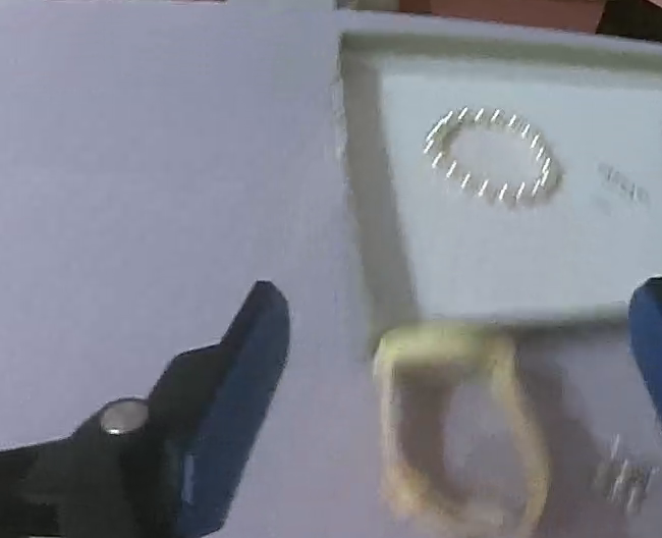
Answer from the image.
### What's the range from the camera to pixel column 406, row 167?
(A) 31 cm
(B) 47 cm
A

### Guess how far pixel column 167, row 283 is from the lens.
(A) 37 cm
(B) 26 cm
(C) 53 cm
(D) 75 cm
B

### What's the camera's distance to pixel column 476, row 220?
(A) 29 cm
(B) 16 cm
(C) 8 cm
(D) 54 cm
A

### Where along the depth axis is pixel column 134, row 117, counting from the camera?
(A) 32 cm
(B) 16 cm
A

